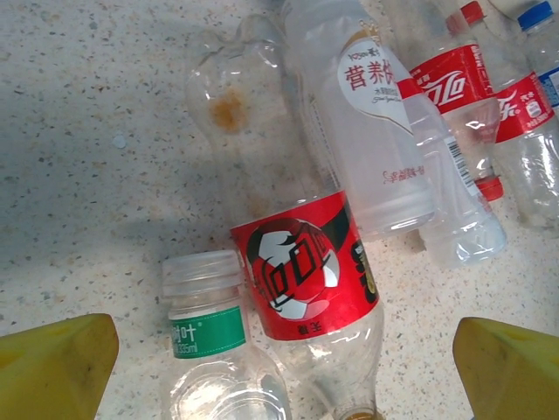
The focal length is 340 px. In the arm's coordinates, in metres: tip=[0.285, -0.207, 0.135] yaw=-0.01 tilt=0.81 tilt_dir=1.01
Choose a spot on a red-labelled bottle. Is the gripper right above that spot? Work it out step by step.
Red-labelled bottle: pixel (306, 280)
Where the gripper would land: (206, 309)
Error right in the picture ≈ 0.043 m
Error up in the picture ≈ 0.013 m
Picture right, in the arm's axes = (cos(yaw), sin(yaw)) = (cos(-0.01), sin(-0.01)) = (1.000, -0.010)
Picture up, in the arm's axes = (-sin(yaw), cos(yaw)) = (0.010, 1.000)
Move = error right × picture right + error up × picture up = 0.043 × (1.000, -0.010) + 0.013 × (0.010, 1.000) = (0.043, 0.013) m
New position = tip + move = (0.285, -0.207) + (0.043, 0.013) = (0.328, -0.194) m
Length of the move = √(0.043² + 0.013²) = 0.045 m
Lined up (within 0.02 m)? 0.045 ≥ 0.02, so no
